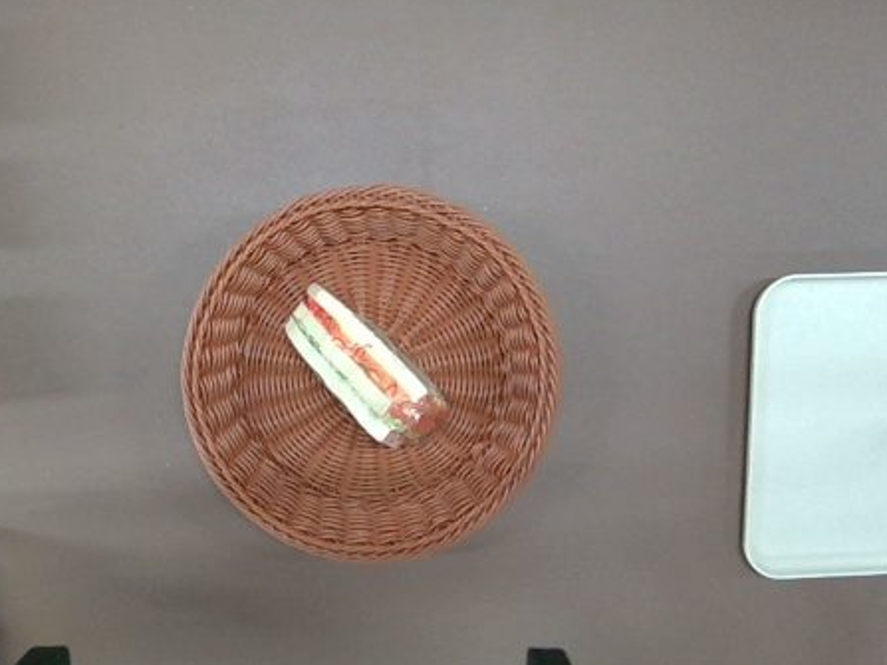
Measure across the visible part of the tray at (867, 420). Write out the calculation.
Real size ≈ 25.5 cm
Edges: (867, 272), (867, 574)
Size in the image = 574 - 272 = 302 px
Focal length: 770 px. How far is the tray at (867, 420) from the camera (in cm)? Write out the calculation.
Depth = focal length * real size / size in the image = 770 * 25.5 / 302 = 65.0 cm
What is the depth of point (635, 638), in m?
0.665
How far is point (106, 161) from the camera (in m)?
0.594
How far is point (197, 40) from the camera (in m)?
0.581
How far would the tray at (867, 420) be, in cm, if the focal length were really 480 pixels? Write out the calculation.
Depth = focal length * real size / size in the image = 480 * 25.5 / 302 = 40.5 cm
